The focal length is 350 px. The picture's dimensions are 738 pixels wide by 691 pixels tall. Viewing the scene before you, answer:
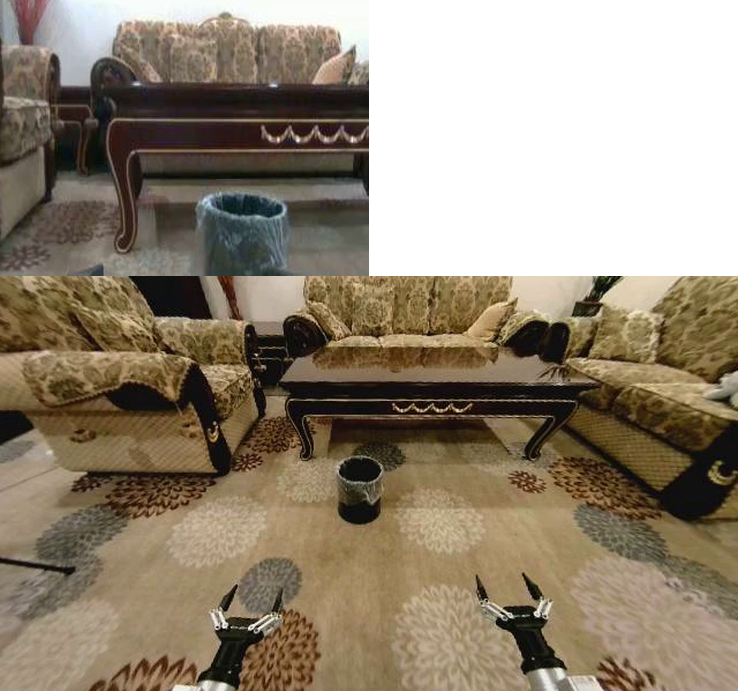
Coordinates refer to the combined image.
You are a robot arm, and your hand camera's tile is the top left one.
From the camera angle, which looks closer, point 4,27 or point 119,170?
point 119,170

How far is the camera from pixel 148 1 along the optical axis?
3.265m

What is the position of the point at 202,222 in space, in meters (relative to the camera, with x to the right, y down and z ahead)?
(0.046, 0.169, 0.906)

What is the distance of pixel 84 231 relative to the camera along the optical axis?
1.524 metres

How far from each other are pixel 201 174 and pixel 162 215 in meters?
0.792

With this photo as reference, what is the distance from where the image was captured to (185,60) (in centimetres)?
287.4

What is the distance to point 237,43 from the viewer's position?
10.186 ft

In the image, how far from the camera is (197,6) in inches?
130.76

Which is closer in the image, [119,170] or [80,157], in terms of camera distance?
[119,170]

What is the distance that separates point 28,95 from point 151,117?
2.729 feet

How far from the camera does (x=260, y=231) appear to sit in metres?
0.827

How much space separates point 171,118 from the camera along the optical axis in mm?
1338

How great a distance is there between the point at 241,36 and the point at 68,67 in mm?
1587

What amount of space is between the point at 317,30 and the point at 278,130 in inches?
81.48

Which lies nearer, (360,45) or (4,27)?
(4,27)

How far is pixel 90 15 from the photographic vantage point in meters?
3.211

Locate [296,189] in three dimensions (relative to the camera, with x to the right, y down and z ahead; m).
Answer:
(0.723, 0.252, 2.269)
